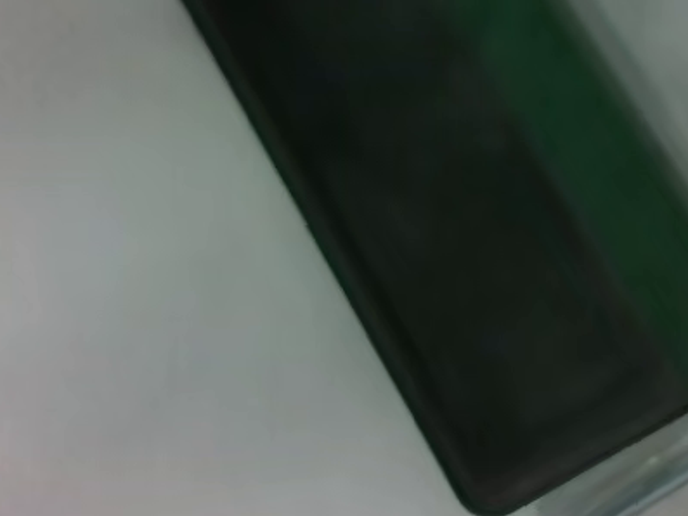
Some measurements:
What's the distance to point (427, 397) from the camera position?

24.2 cm

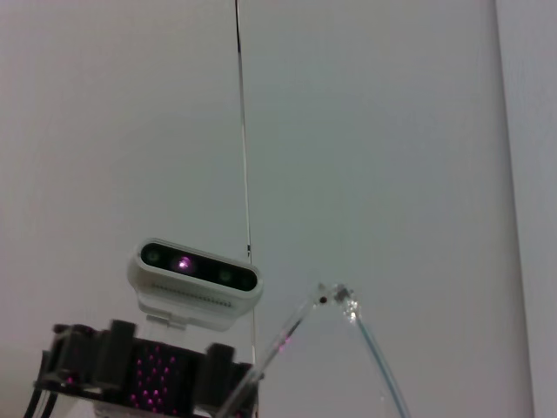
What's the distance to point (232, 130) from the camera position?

65.4 cm

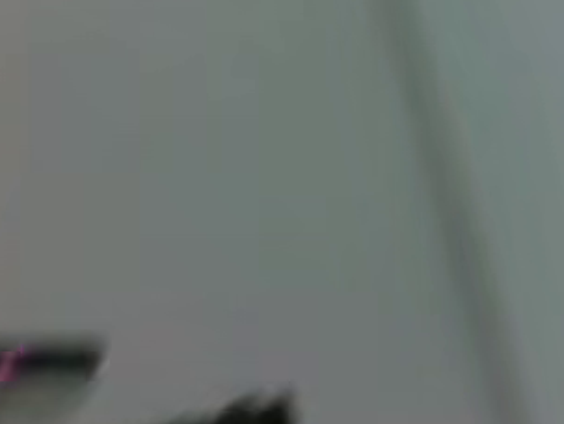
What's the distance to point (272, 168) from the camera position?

84.5 cm

